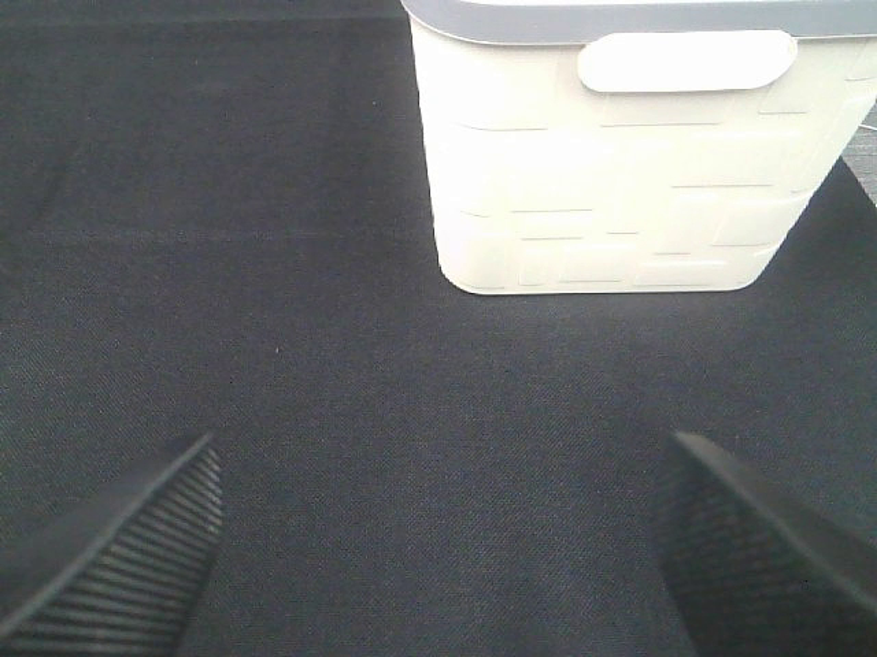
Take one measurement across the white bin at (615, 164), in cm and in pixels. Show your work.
Physical size ≈ 21.2 cm
Edges: (425, 147), (844, 147)
Size in the image = 844 - 425 = 419 px
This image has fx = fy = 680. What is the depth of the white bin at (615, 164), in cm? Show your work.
Distance from the camera = focal length × physical size / size in the image = 680 × 21.2 / 419 = 34.4 cm
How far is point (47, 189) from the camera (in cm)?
52.2
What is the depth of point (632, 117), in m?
0.327
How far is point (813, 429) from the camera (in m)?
0.400
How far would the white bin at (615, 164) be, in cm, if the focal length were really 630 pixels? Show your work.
Distance from the camera = focal length × physical size / size in the image = 630 × 21.2 / 419 = 31.9 cm
